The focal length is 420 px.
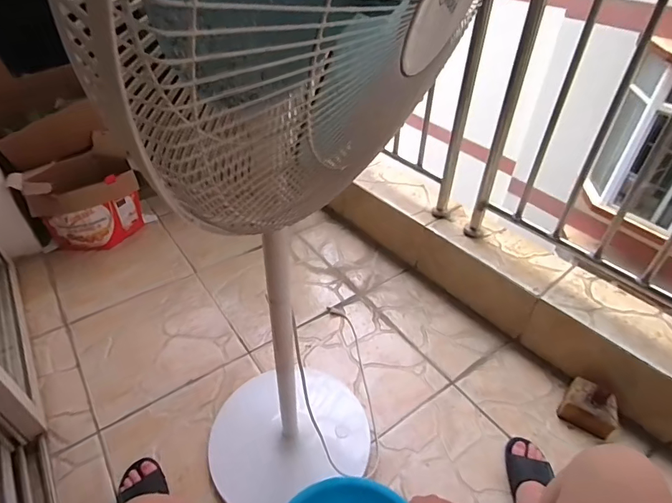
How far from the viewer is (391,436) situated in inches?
44.63

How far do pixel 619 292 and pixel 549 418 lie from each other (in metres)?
0.470

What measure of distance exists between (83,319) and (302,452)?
95.0cm

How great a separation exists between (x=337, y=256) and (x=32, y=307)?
1133 millimetres

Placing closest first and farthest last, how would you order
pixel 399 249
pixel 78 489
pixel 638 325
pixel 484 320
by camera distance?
pixel 78 489 → pixel 638 325 → pixel 484 320 → pixel 399 249

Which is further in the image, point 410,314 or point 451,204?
point 451,204

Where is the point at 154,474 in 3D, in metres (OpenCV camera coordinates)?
(-0.448, 0.551, 1.030)

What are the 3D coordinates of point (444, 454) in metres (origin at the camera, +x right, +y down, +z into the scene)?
(0.284, 0.531, 1.090)

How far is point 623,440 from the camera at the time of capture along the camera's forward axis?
1.151 m

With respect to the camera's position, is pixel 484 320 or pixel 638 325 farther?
pixel 484 320

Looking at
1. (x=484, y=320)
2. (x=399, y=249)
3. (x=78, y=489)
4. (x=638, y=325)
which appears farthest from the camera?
(x=399, y=249)

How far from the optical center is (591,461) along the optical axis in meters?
0.578

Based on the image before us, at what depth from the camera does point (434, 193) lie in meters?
1.672

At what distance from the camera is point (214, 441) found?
1.080 metres

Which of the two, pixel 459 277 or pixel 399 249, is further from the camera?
pixel 399 249

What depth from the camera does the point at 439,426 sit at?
1.146 metres

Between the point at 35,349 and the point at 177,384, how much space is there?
1.672 feet

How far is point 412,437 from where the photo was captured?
1129 millimetres

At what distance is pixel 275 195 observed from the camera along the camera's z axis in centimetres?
35.1

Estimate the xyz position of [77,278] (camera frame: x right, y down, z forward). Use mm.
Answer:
(-1010, 106, 1631)

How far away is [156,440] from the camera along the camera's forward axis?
1.127 m

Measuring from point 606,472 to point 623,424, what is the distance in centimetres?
78.5

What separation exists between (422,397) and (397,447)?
0.522 ft
